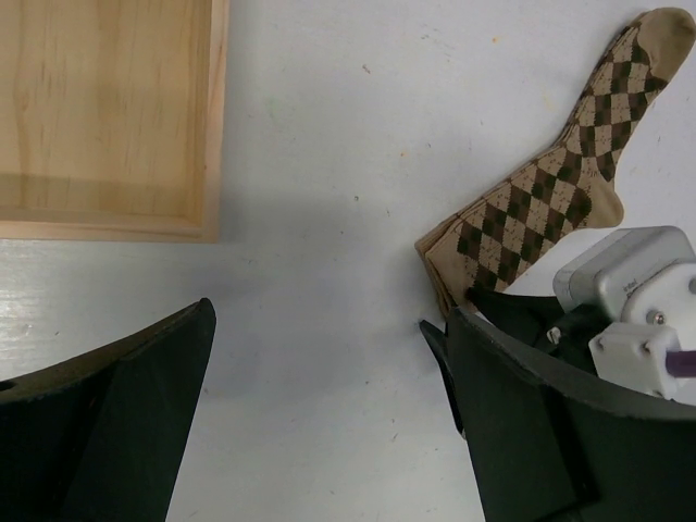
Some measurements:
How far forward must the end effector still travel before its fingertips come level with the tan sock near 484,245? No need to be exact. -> Something like 0.13m.
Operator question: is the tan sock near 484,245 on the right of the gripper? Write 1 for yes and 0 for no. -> 1
